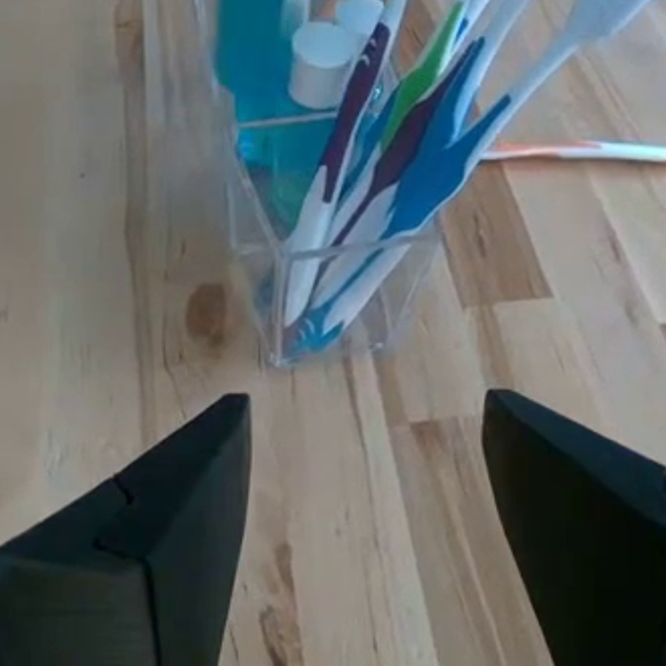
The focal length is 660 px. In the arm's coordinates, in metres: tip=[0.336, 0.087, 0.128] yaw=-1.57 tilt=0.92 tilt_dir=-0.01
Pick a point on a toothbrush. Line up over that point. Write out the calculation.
Toothbrush: at (305, 241)
Spot straight below the gripper: (340, 569)
Gap right in the picture ~ -0.013 m
Gap up in the picture ~ 0.093 m
Picture right, in the arm's axes = (cos(yaw), sin(yaw)) = (cos(-1.57), sin(-1.57)) = (0.001, -1.000)
Picture up, in the arm's axes = (-sin(yaw), cos(yaw)) = (1.000, 0.001)
Move = gap right * picture right + gap up * picture up = -0.013 * (0.001, -1.000) + 0.093 * (1.000, 0.001) = (0.093, 0.013) m
Target = tip + move = (0.336, 0.087) + (0.093, 0.013) = (0.429, 0.100) m
Length of the move = sqrt(0.093**2 + 0.013**2) = 0.094 m
Lined up before the move (within 0.02 m)? 0.094 >= 0.02, so no
